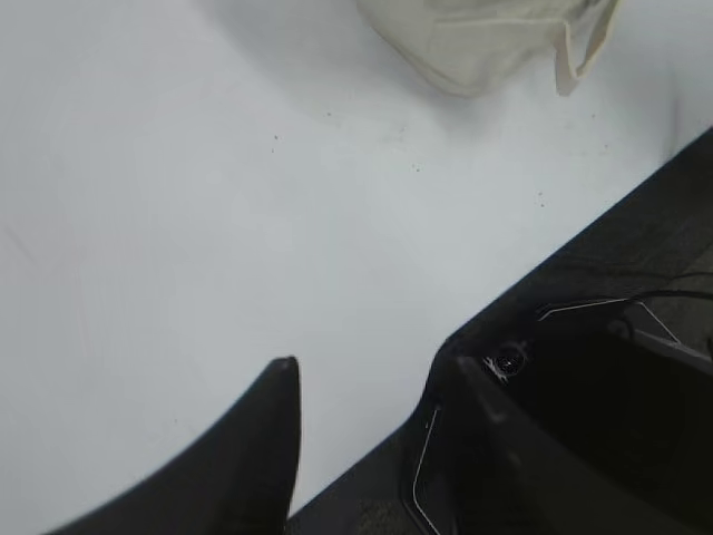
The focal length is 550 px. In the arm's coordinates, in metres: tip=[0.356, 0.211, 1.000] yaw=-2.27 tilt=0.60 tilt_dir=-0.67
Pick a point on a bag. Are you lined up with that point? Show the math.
Bag: pixel (466, 45)
Going straight down, the gripper lands at: (369, 387)
Error right in the picture ≈ 0.063 m
Error up in the picture ≈ 0.220 m
Picture right, in the arm's axes = (cos(yaw), sin(yaw)) = (cos(-2.27), sin(-2.27)) = (-0.644, -0.765)
Picture up, in the arm's axes = (-sin(yaw), cos(yaw)) = (0.765, -0.644)
Move = error right × picture right + error up × picture up = 0.063 × (-0.644, -0.765) + 0.220 × (0.765, -0.644) = (0.128, -0.190) m
New position = tip + move = (0.356, 0.211) + (0.128, -0.190) = (0.484, 0.021) m
Distance to move = √(0.128² + (-0.190)²) = 0.229 m
Lined up (within 0.02 m)? 0.229 ≥ 0.02, so no
